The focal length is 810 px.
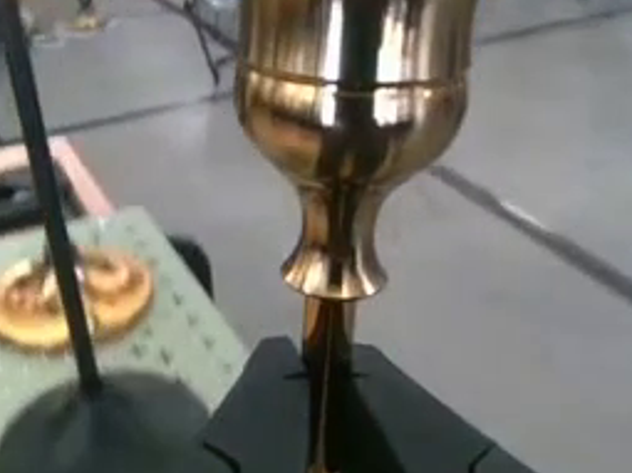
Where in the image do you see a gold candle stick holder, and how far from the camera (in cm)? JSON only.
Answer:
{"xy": [363, 26], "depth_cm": 8.2}

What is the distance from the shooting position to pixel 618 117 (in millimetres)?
2872

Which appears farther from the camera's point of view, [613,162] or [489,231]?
[613,162]

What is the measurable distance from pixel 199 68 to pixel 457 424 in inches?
134.85

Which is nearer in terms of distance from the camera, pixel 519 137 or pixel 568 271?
pixel 568 271

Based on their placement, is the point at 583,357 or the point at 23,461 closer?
the point at 23,461

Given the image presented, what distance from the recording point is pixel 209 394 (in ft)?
0.869

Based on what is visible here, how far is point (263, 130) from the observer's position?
3.56 inches

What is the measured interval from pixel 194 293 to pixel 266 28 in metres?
0.245

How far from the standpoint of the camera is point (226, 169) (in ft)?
8.479

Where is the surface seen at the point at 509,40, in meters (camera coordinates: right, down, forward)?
(0.831, -0.853, 3.603)

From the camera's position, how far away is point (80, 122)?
2909 millimetres

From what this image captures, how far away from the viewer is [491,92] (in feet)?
10.158

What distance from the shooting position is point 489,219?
2291 mm

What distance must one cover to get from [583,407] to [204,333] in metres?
1.492

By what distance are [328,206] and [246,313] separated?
1.848 meters

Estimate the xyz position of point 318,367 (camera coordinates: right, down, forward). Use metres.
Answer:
(0.000, 0.015, 0.095)

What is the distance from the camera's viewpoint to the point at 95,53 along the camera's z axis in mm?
3604
